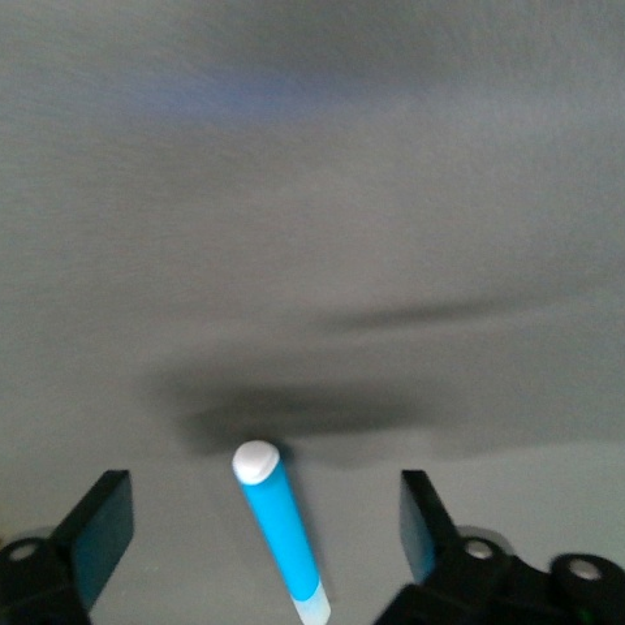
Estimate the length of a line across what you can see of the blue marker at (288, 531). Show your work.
Actual span ≈ 1.5 cm
Edges: (266, 542), (304, 525)
Span in pixels = √((304 - 266)² + (542 - 525)²) = 42 px
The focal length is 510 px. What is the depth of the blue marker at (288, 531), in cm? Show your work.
Distance = focal length · actual span / span in pixels = 510 · 1.5 / 42 = 18.2 cm
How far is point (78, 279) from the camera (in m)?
0.128
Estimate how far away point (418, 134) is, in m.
0.102
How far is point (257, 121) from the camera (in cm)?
10.2
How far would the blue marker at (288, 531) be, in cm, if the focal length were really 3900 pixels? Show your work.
Distance = focal length · actual span / span in pixels = 3900 · 1.5 / 42 = 139.3 cm
